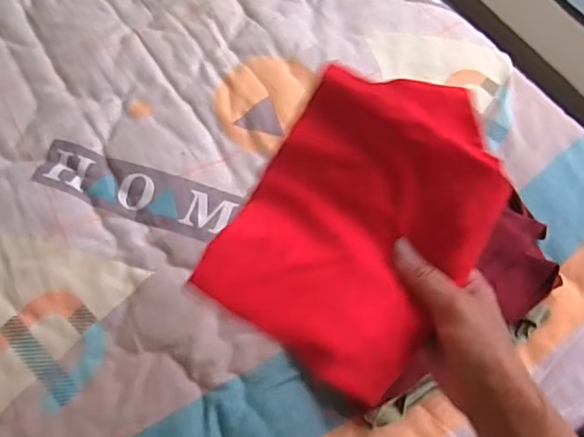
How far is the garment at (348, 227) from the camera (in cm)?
36.1
